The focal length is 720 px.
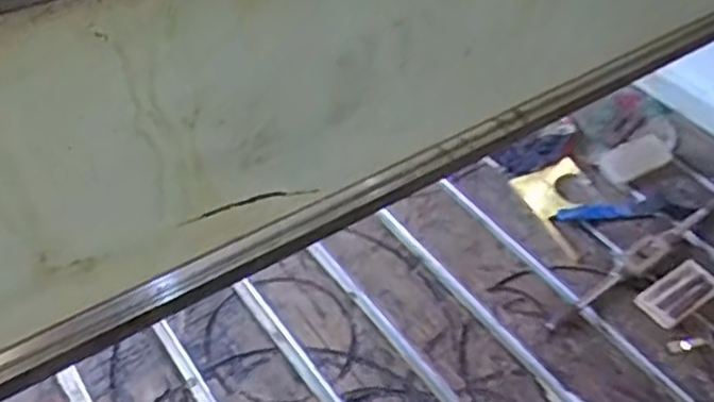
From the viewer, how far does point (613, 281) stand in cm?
80.5

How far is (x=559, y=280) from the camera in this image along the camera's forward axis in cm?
82.2

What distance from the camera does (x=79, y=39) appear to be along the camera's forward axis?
0.280 metres

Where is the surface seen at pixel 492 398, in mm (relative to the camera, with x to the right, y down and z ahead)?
(136, 198, 721)

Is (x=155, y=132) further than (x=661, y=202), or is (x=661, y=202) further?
(x=661, y=202)

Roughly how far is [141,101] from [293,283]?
0.509 metres

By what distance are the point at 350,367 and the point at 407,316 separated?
0.300ft

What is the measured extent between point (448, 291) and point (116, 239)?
0.517 m

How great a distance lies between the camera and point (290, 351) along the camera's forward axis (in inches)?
29.60

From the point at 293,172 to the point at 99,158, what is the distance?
4.78 inches

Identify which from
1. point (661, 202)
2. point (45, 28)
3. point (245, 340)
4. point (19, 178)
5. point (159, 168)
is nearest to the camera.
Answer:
point (45, 28)

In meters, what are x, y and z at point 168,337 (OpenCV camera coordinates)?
(-0.198, 0.143, 0.752)

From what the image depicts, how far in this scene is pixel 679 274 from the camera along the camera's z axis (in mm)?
815

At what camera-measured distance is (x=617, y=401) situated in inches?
28.77

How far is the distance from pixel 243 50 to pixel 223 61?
0.011 meters

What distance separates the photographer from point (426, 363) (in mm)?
745

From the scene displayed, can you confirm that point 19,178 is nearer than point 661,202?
Yes

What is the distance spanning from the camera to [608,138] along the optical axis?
1025mm

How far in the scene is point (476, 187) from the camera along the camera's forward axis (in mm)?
919

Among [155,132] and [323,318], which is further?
[323,318]

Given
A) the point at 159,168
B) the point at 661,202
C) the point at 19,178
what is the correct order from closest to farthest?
the point at 19,178, the point at 159,168, the point at 661,202

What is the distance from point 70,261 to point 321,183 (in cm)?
14.9

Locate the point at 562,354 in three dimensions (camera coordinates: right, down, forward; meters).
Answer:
(0.218, 0.163, 0.762)
